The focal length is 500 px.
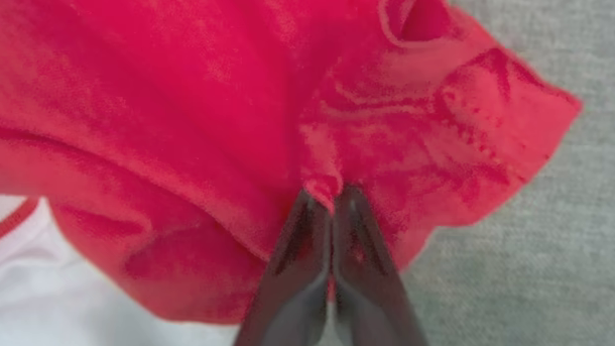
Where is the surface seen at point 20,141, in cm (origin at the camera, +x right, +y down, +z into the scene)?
(-6.2, -0.7, 10.5)

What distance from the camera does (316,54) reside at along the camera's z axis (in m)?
0.10

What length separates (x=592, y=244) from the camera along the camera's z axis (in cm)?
10.1

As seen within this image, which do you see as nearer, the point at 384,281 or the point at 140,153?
the point at 384,281

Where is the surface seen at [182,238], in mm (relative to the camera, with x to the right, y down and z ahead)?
(-27, 14, 108)

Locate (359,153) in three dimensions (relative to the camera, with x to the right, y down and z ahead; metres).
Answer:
(0.010, -0.004, 0.098)

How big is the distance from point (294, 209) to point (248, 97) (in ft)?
0.08

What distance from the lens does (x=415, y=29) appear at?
92 mm

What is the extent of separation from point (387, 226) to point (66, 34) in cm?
7.8

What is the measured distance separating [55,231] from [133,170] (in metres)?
0.03

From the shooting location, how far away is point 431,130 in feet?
0.31

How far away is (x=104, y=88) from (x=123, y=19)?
0.01 m

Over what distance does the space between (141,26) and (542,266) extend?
9.6cm

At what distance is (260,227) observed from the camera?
102 mm

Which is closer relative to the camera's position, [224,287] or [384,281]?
[384,281]

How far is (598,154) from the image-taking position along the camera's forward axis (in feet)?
0.32

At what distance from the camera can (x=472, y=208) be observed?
9.9cm

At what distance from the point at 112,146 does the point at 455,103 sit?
70 mm

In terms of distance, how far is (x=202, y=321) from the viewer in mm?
108

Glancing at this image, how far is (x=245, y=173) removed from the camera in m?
0.10

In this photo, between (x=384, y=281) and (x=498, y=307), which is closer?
(x=384, y=281)
